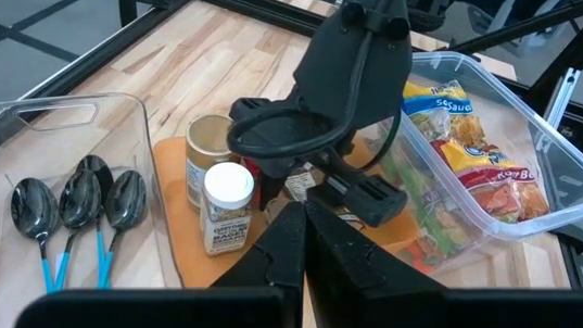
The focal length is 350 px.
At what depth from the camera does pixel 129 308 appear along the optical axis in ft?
0.112

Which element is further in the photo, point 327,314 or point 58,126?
point 58,126

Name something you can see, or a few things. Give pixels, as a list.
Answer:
- clear tray (34, 174)

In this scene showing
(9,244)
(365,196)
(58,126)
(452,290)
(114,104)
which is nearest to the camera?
(452,290)

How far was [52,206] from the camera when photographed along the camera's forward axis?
14.24 inches

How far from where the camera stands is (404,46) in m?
0.211

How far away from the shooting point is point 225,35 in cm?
68.4

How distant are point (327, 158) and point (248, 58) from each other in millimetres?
407

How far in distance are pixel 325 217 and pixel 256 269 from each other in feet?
0.106

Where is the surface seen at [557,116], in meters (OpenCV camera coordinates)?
(0.461, -0.082, 0.624)

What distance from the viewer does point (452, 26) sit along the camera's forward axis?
2.389 metres

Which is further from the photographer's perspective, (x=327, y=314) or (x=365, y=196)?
(x=365, y=196)

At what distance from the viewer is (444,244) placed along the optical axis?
37.5cm

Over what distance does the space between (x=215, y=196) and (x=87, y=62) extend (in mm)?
387

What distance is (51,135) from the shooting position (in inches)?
17.38

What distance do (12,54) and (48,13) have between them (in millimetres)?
454

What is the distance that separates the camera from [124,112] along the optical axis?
495mm

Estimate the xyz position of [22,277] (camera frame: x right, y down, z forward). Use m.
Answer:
(-0.262, 0.111, 0.328)
